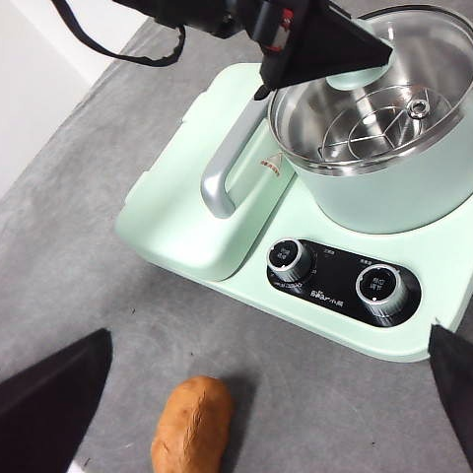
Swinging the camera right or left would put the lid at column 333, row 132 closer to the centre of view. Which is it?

Right

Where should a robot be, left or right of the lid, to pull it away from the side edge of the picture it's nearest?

Left

